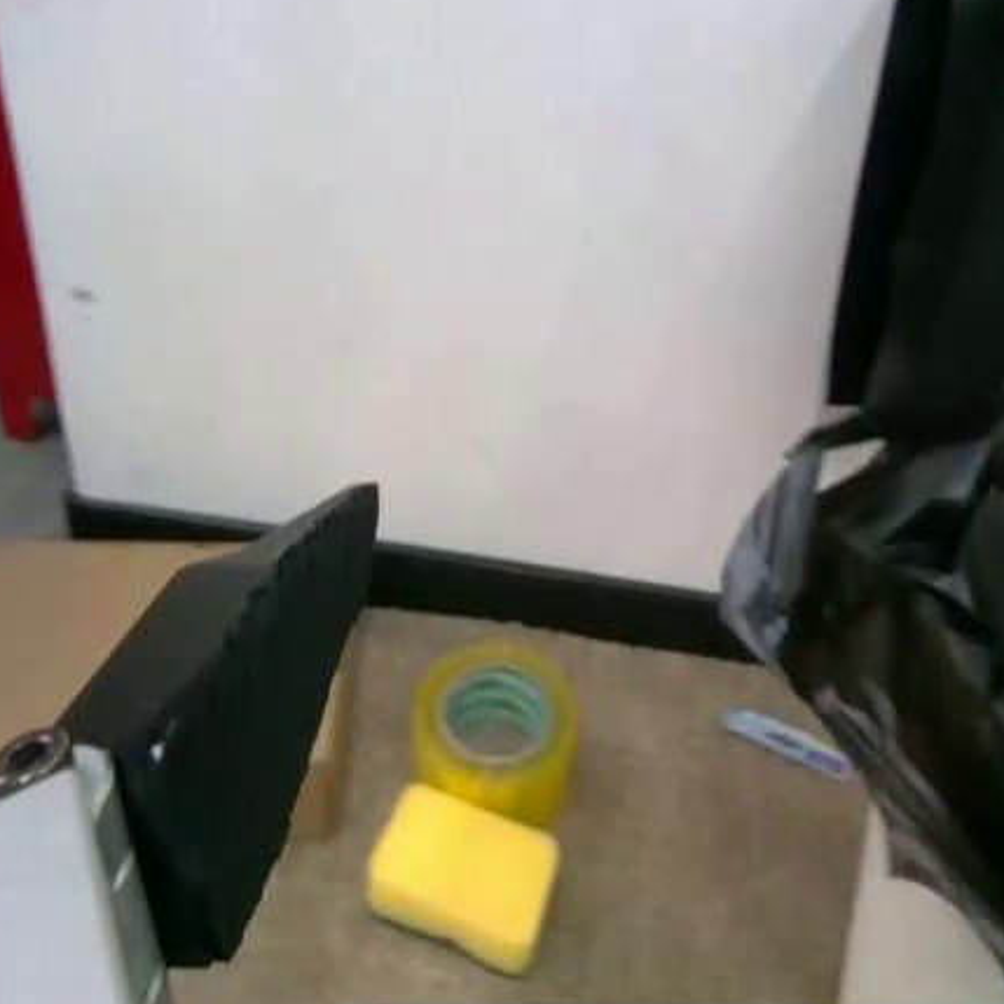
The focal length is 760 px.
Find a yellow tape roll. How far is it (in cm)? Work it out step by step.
Position in the image: (492, 707)
Edge pixels: (414, 694), (572, 753)
Span in pixels = √((572 − 414)² + (753 − 694)²) = 169 px
Actual span ≈ 12.4 cm
Distance from the camera = focal length × actual span / span in pixels = 760 × 12.4 / 169 = 55.8 cm
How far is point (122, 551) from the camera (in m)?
0.596
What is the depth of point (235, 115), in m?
0.545
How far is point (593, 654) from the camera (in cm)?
69.1
